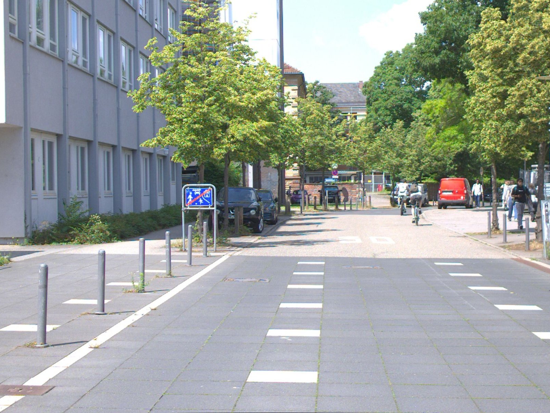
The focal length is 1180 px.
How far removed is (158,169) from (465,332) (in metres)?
42.2

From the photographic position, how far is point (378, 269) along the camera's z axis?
75.1 ft

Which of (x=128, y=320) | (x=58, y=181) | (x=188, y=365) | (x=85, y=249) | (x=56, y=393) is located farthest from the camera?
(x=58, y=181)

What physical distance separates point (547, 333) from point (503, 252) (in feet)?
52.8

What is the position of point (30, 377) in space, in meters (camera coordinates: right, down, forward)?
(-2.00, 1.39, 9.62)

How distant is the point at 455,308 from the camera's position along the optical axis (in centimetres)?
1551

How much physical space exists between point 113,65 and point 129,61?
88.8 inches

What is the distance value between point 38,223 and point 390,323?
1917cm

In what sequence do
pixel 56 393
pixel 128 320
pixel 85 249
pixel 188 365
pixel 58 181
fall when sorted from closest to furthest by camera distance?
1. pixel 56 393
2. pixel 188 365
3. pixel 128 320
4. pixel 85 249
5. pixel 58 181

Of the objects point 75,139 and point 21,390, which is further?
point 75,139

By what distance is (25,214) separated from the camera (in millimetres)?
31317

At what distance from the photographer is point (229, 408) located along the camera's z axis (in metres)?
8.34

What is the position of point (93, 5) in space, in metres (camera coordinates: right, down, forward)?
(-6.03, -6.63, 39.05)

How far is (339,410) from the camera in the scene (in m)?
8.34

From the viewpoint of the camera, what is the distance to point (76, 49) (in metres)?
36.0

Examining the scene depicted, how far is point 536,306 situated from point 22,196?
1862 centimetres

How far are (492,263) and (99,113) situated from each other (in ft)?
61.0

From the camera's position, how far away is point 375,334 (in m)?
12.7

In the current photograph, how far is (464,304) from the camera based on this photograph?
16.1 metres

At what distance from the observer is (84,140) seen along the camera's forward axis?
38.3m

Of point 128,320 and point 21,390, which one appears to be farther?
point 128,320

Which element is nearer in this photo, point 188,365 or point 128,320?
point 188,365

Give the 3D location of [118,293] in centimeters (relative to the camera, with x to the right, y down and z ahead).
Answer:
(-228, 127, 1718)
